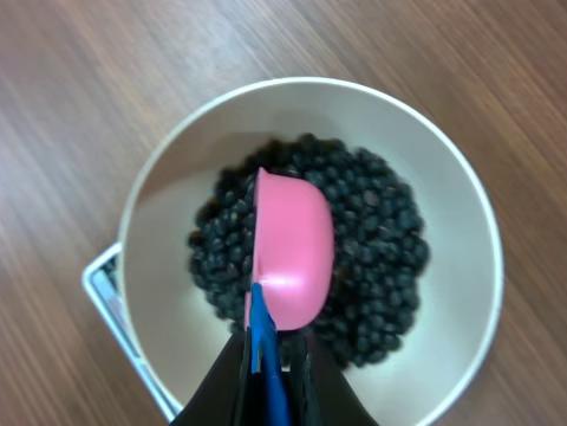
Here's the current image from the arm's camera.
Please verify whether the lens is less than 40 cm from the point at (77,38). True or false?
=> true
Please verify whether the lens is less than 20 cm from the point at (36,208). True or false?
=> false
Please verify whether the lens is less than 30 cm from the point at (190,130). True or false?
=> true
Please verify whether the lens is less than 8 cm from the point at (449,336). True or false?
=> false
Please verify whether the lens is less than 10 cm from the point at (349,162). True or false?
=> false
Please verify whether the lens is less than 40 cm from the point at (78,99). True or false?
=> true
